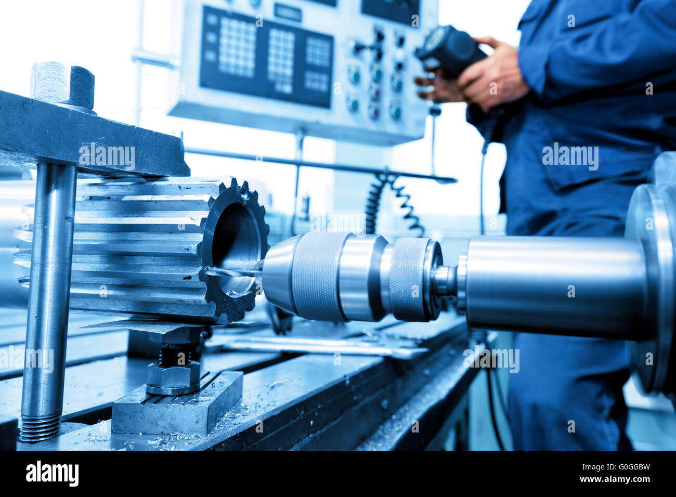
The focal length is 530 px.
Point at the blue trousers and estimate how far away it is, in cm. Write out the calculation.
Location: (570, 378)
Opposite edges: (562, 449), (588, 213)
Size in pixels = √((588 - 562)² + (449 - 213)²) = 237 px
Real size ≈ 54.4 cm
Distance = focal length × real size / size in pixels = 530 × 54.4 / 237 = 121.7 cm
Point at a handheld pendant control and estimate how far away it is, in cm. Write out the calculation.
Location: (450, 50)
Opposite edges: (416, 49), (486, 55)
Size in pixels = √((486 - 416)² + (55 - 49)²) = 70 px
Real size ≈ 20.2 cm
Distance = focal length × real size / size in pixels = 530 × 20.2 / 70 = 152.9 cm
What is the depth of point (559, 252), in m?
0.580
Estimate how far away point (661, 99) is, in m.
1.244
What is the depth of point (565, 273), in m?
0.574
